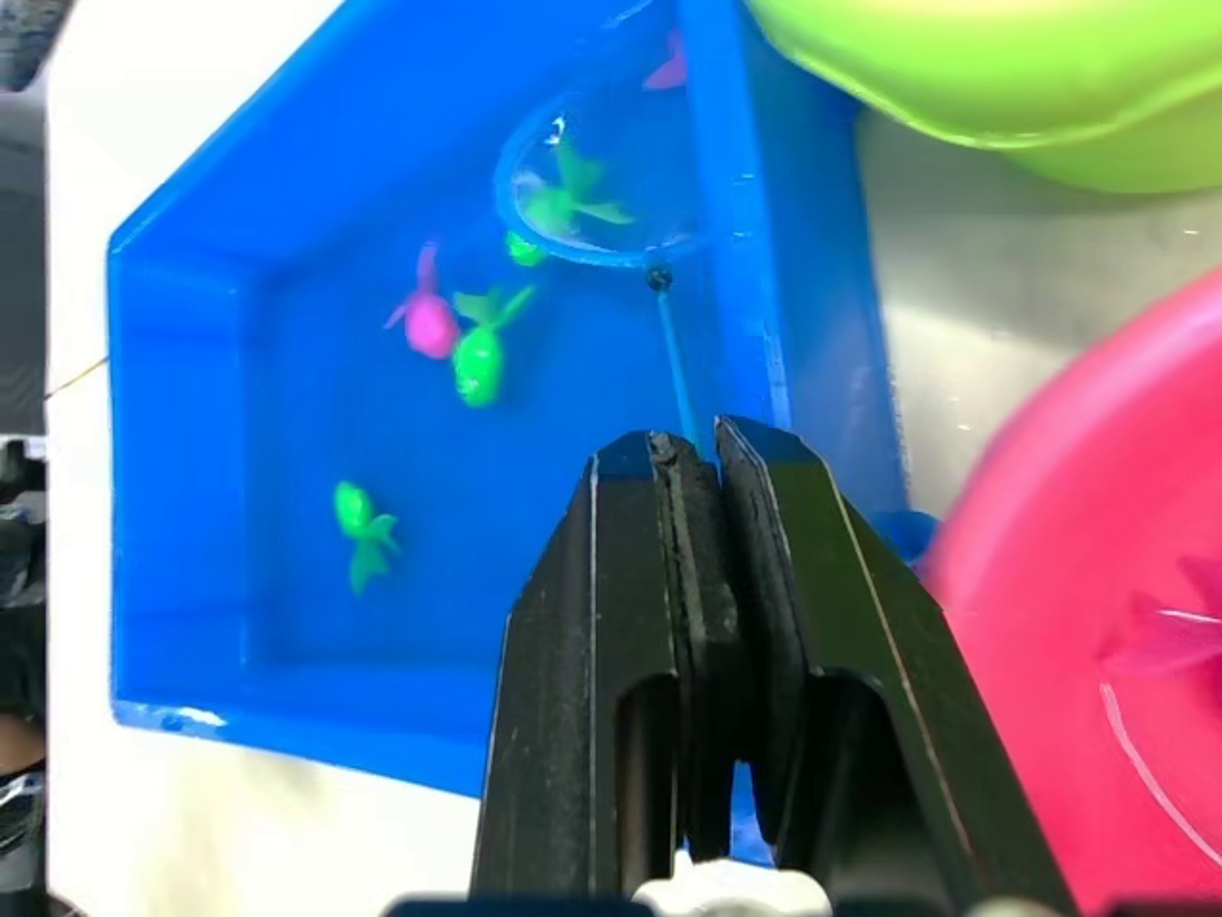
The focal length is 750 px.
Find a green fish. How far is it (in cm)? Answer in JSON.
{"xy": [478, 358], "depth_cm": 22.5}
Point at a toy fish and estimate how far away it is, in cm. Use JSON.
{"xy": [554, 205], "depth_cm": 20.4}
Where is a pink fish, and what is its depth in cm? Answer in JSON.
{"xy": [430, 325], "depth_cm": 24.2}
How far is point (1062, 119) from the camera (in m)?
0.100
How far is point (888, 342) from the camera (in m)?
0.171
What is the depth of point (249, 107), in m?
0.232
